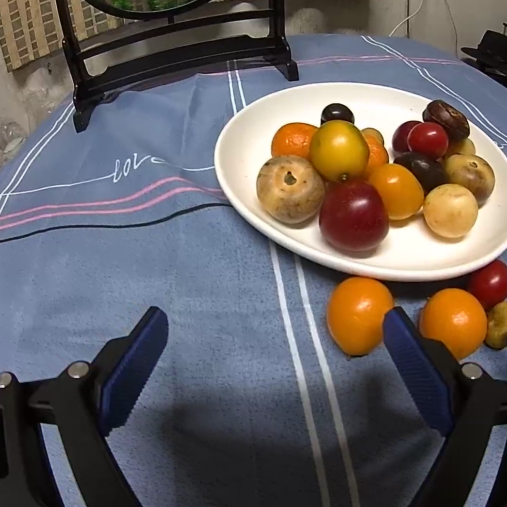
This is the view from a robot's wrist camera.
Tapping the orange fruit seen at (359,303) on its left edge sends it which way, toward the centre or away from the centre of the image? away from the centre
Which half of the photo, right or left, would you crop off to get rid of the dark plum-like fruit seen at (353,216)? right
